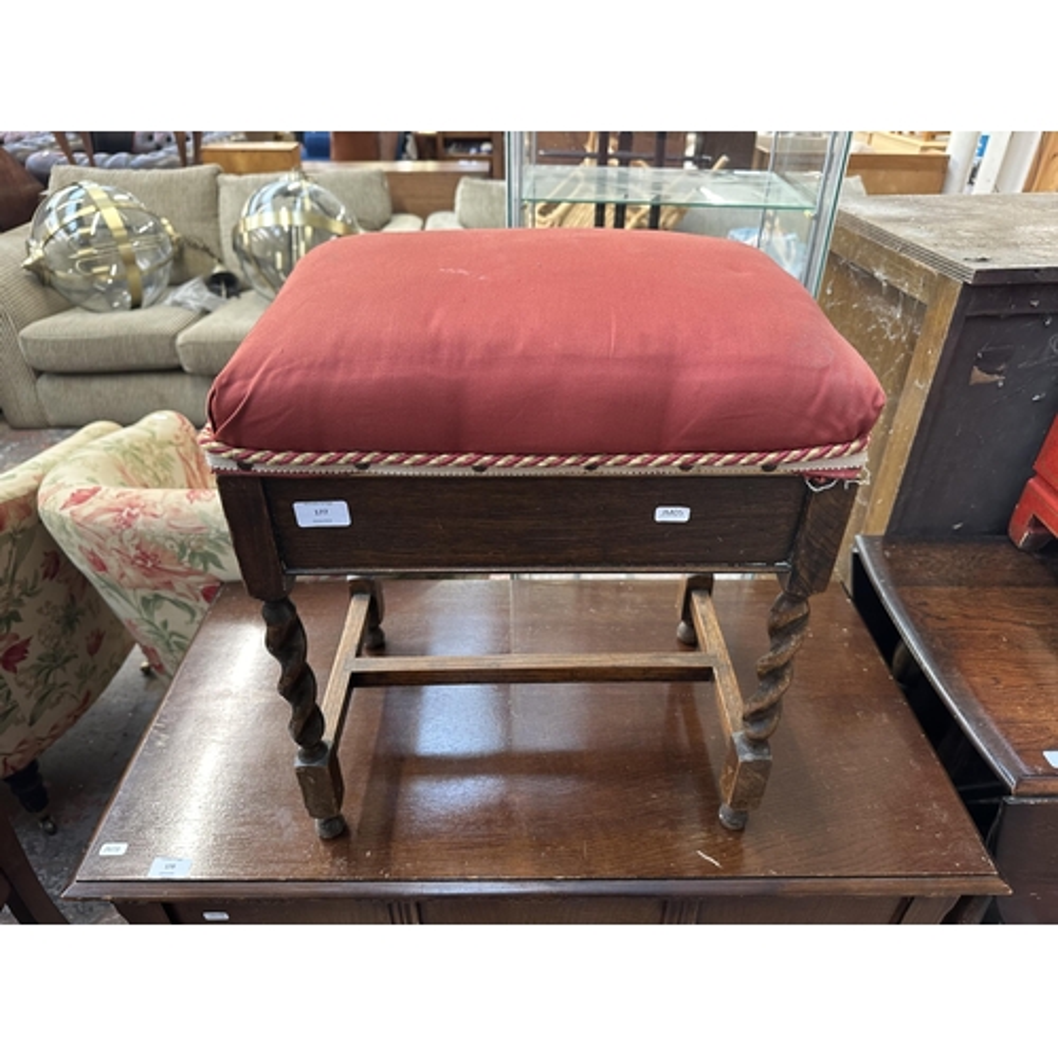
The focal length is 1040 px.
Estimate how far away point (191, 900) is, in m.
1.00
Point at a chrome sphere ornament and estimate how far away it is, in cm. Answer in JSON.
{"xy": [100, 248], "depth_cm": 247.7}
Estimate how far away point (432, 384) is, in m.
0.80
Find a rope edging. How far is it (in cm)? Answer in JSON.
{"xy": [523, 464], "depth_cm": 82.7}
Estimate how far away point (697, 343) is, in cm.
81.0
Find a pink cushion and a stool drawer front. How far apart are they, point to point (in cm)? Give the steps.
Pink cushion: pixel (540, 350), depth ~ 80.5 cm
Stool drawer front: pixel (534, 521), depth ~ 87.2 cm
Difference across the image ~ 13.2 cm
Depth difference = 87.2 - 80.5 = 6.7 cm
Straight-line distance = sqrt(difference across the image**2 + depth difference**2) = sqrt(13.2**2 + 6.7**2) = 14.8 cm
